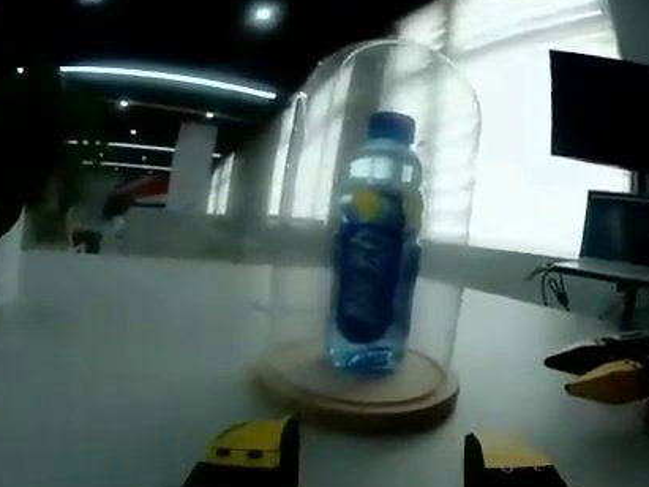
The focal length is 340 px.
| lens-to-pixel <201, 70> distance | 330.1 cm. |
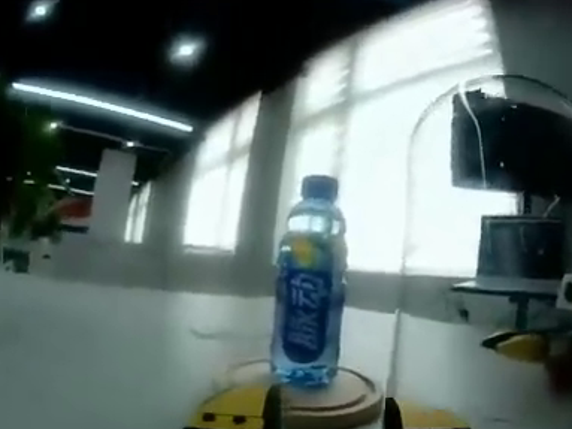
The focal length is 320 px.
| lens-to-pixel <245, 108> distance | 344.1 cm. |
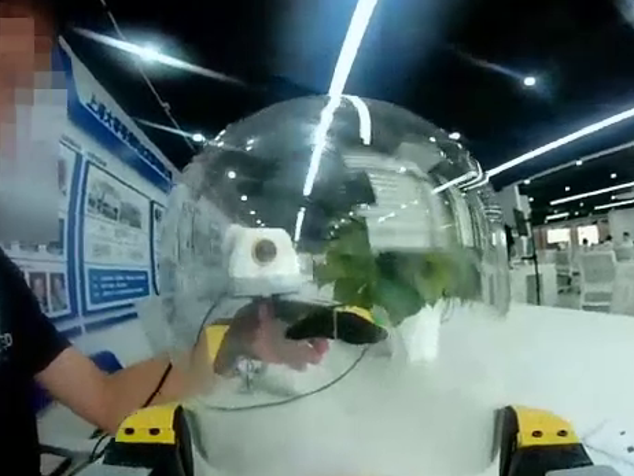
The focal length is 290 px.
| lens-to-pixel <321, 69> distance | 245.5 cm. |
